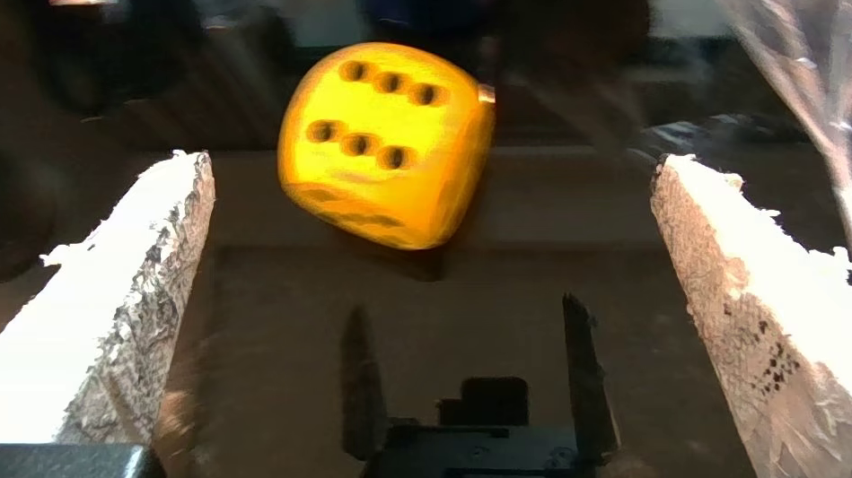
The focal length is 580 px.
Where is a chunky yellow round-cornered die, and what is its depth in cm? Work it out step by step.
Pixel: (385, 143)
Edge pixels: (347, 231), (422, 50)
Size in pixels = √((422 − 347)² + (231 − 50)²) = 196 px
Real size ≈ 6.0 cm
Distance from the camera = focal length × real size / size in pixels = 580 × 6.0 / 196 = 17.8 cm
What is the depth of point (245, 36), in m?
0.251
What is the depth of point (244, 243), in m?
0.214
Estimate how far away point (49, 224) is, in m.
0.233
